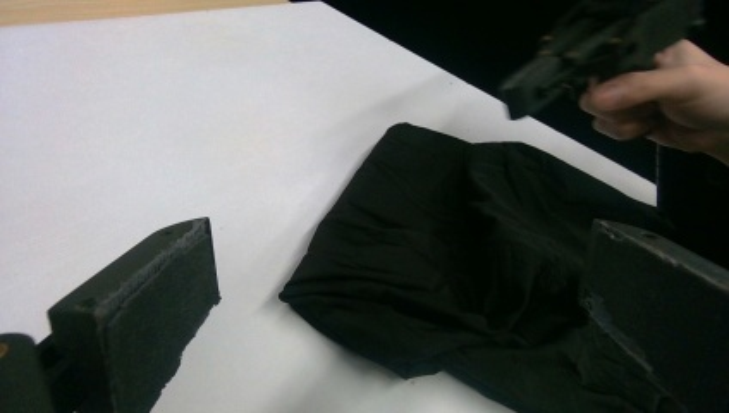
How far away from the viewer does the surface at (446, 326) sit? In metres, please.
0.182 m
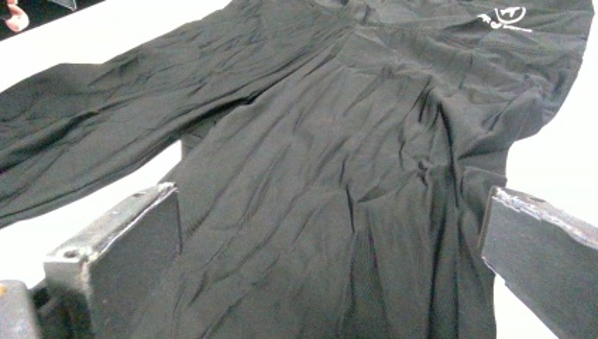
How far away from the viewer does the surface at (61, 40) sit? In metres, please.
0.393 m
